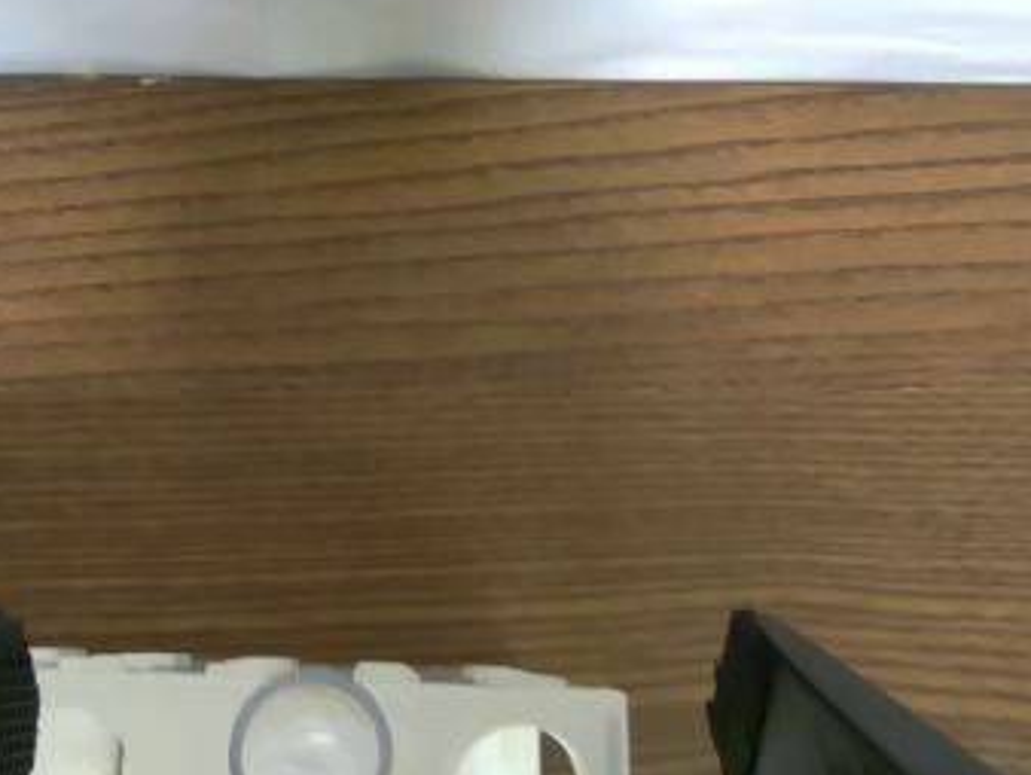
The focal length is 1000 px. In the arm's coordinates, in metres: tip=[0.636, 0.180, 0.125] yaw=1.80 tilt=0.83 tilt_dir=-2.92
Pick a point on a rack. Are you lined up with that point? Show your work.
Rack: pixel (407, 703)
Where the gripper would land if it went straight down: (372, 681)
Gap right in the image ≈ 0.004 m
Gap up in the image ≈ -0.003 m
Image right, in the arm's axes = (cos(yaw), sin(yaw)) = (cos(1.80), sin(1.80)) = (-0.227, 0.974)
Image up, in the arm's axes = (-sin(yaw), cos(yaw)) = (-0.974, -0.227)
Move = gap right * image right + gap up * image up = 0.004 * (-0.227, 0.974) + (-0.003) * (-0.974, -0.227) = (0.002, 0.005) m
Goal = tip + move = (0.636, 0.180) + (0.002, 0.005) = (0.638, 0.185) m
Distance to move = sqrt(0.002^2 + 0.005^2) = 0.005 m
Lined up (within 0.02 m)? 0.005 < 0.02, so yes
